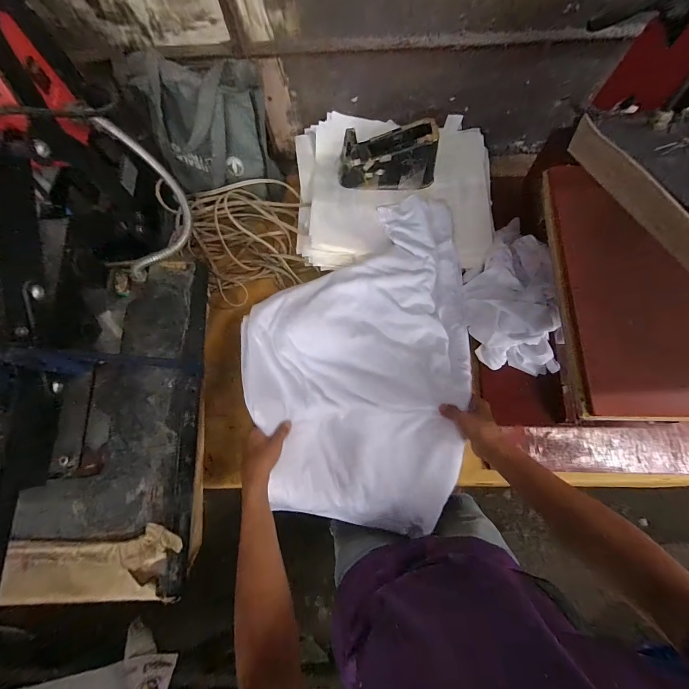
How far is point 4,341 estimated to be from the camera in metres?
0.41

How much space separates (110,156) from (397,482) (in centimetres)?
75.7

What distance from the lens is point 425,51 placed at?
625mm

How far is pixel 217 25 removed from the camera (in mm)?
591

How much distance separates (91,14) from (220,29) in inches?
8.38

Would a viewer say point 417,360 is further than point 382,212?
No

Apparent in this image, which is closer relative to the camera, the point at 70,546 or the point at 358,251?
the point at 70,546

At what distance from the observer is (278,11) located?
1.897 feet

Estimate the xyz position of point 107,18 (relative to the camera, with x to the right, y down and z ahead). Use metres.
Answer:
(-0.412, -0.565, 0.581)

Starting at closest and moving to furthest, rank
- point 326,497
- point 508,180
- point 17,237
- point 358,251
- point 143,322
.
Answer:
point 17,237, point 143,322, point 326,497, point 358,251, point 508,180

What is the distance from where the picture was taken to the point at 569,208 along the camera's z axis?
57.5 cm

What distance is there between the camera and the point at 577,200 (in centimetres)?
55.7

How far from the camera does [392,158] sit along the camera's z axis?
0.67 meters

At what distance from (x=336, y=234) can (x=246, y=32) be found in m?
0.38

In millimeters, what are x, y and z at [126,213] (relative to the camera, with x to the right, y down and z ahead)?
(-399, -238, 604)

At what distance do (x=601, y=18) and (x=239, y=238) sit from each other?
76.9cm

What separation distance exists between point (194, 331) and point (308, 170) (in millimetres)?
458

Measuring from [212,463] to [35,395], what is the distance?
31.0 cm

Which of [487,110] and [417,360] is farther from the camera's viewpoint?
[487,110]

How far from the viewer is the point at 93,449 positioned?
48.9 cm

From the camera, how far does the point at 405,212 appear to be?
2.257 feet

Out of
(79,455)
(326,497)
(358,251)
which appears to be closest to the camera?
(79,455)

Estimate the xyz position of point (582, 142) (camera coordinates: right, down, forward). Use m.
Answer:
(0.312, -0.264, 0.428)
